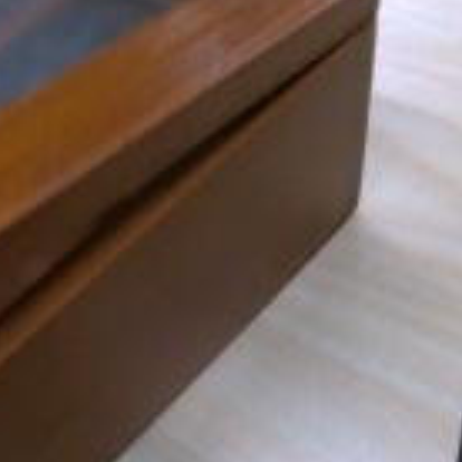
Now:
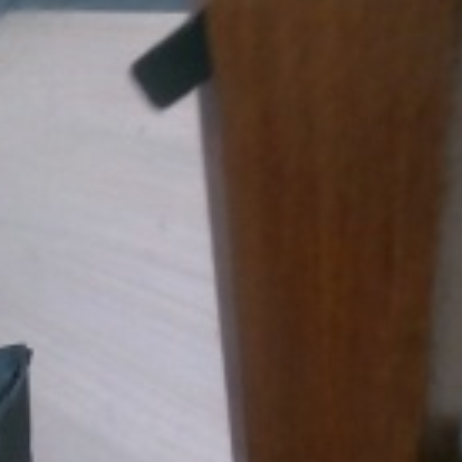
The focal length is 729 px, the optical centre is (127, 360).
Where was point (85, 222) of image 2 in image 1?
out of view
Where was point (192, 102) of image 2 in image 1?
out of view
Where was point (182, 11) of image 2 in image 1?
out of view
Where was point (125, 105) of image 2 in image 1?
out of view
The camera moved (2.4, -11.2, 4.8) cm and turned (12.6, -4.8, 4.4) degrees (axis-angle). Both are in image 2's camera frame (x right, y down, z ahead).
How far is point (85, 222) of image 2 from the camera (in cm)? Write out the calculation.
Match in image 1: out of view, so can't triangulate
Depth by eye: about 7.5 cm
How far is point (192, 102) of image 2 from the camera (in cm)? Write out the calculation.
Match in image 1: out of view, so can't triangulate
Depth by eye: about 5.8 cm
